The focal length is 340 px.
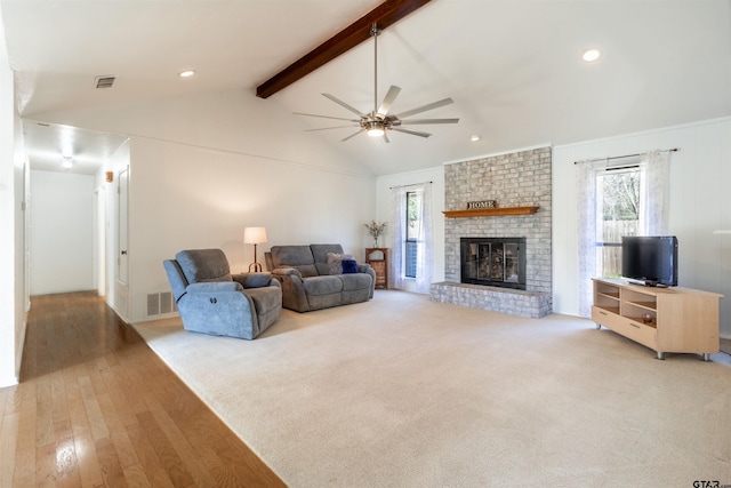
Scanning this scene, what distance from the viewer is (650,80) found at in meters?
3.77

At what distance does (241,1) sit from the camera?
2.88m

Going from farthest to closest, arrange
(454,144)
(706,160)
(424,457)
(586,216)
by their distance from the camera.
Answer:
(454,144) → (586,216) → (706,160) → (424,457)

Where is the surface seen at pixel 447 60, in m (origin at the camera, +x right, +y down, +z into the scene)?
(1.00, -2.25, 4.18)

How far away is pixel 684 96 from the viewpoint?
3.87 metres

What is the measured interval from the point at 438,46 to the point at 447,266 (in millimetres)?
3972

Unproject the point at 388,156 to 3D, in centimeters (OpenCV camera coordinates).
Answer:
(49, -183, 709)

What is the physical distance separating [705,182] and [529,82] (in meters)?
2.41

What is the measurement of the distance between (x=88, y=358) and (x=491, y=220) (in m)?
5.88

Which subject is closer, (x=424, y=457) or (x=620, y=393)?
(x=424, y=457)

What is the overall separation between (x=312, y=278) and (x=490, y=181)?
356 centimetres

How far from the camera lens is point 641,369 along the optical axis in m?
3.12

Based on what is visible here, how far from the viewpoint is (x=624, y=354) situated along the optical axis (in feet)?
11.5

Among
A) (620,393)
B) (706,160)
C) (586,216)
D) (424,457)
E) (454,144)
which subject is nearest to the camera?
(424,457)

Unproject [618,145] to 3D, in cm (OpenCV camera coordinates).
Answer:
(353, -137, 477)

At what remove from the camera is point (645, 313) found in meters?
4.06

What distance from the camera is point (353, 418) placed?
227 centimetres

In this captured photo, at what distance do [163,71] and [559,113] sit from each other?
4.94 metres

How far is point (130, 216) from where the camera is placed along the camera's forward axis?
15.4ft

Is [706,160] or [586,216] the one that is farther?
[586,216]

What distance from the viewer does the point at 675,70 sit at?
358cm

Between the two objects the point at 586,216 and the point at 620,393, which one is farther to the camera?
the point at 586,216

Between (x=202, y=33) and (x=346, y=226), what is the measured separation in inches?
190
